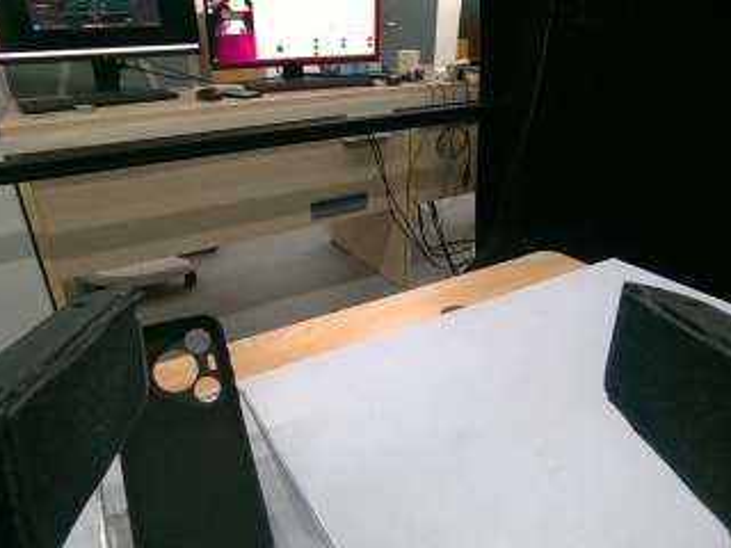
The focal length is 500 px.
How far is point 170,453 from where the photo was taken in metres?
0.30

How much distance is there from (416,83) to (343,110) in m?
0.36

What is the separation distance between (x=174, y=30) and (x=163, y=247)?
0.72m

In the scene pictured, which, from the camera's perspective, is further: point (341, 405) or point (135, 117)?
point (135, 117)

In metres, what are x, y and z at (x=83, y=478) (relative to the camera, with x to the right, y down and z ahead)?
(-0.040, 0.029, 0.067)

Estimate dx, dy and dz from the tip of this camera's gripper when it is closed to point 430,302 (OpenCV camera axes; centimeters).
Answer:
(8.1, 3.0, 52.3)

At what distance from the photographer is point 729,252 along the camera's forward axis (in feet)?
4.27

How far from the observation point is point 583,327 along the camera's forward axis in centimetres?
55.3

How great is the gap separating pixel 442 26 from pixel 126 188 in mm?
2781

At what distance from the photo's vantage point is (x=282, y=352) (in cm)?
53.5

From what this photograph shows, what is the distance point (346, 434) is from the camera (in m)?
0.40

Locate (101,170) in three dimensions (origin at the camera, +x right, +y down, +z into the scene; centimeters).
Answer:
(-53.8, -21.3, 95.9)

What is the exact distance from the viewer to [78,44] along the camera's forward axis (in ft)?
4.65

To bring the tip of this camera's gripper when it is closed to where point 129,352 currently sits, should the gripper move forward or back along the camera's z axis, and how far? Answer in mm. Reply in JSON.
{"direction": "back", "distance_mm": 31}

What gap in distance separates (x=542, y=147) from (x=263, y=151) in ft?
2.76

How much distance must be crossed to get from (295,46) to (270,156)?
0.50 m

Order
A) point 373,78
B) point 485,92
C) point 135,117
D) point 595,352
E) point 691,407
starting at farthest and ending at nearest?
point 373,78
point 485,92
point 135,117
point 595,352
point 691,407

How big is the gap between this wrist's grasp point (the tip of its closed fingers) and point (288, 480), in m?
0.28

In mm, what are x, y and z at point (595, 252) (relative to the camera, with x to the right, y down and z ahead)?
(738, -71, 1670)

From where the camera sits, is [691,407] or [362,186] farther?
[362,186]

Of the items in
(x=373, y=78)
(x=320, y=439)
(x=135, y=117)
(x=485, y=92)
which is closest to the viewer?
(x=320, y=439)

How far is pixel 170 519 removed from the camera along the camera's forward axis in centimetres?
28.5

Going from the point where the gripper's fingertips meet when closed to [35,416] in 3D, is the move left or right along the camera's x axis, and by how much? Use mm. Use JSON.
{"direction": "left", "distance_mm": 40}

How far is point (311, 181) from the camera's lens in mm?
1593

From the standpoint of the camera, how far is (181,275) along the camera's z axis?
6.285 feet

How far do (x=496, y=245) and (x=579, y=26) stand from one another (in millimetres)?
664

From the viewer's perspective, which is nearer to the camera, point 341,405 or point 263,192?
point 341,405
